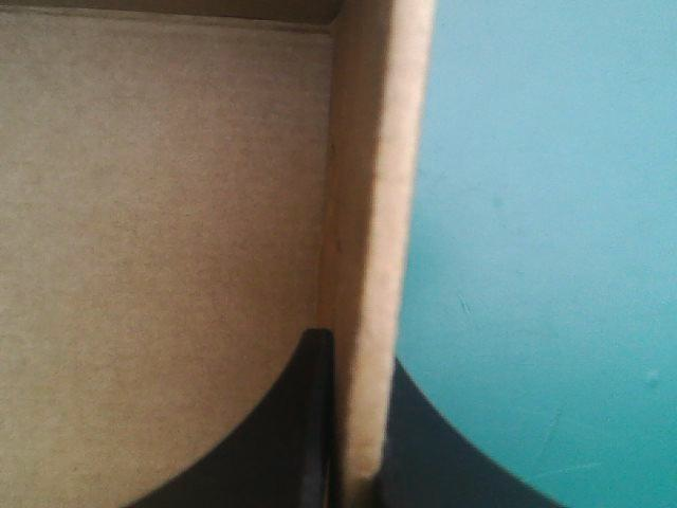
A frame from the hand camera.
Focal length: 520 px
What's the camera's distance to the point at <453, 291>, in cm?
The point at <453, 291> sits about 17.9 cm away.
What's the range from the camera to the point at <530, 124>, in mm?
The point at <530, 124> sits about 173 mm away.
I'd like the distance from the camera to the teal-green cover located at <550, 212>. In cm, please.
Close to 17.7 cm.
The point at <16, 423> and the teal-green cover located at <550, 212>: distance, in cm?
Looks like 19.2 cm.
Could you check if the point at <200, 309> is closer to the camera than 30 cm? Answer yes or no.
yes
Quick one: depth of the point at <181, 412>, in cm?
It's about 17.5 cm away.
